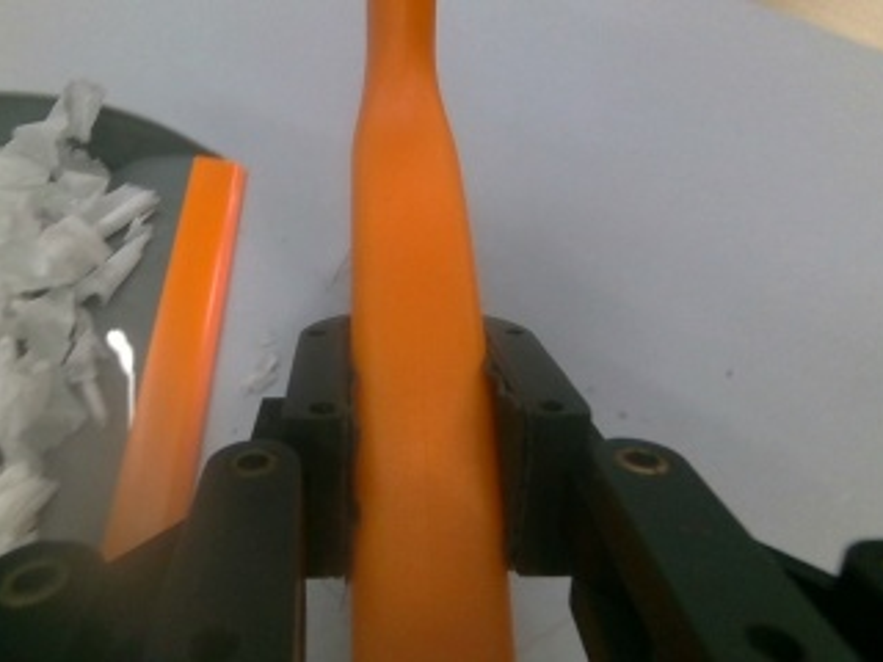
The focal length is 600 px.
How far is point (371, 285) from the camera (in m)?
0.113
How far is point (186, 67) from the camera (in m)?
0.233
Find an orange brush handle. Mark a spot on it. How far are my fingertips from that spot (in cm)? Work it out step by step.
Where the fingertips would meet: pixel (405, 365), depth ≈ 11.2 cm
Orange brush handle: pixel (429, 547), depth ≈ 7.8 cm
Forward = object depth - fingertip depth = 7.8 - 11.2 = -3.4 cm
Right of the fingertips ≈ 0.0 cm
Down from the fingertips ≈ 2.2 cm
Distance = √(forward² + right² + down²) = √((-3.4)² + 0.0² + 2.2²) = 4.0 cm
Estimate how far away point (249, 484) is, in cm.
6.8
